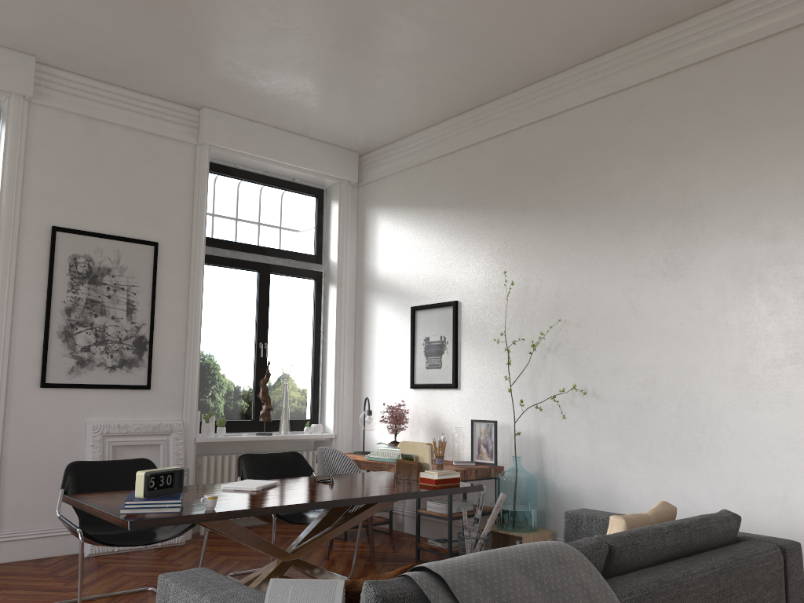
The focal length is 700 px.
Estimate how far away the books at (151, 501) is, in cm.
336.1
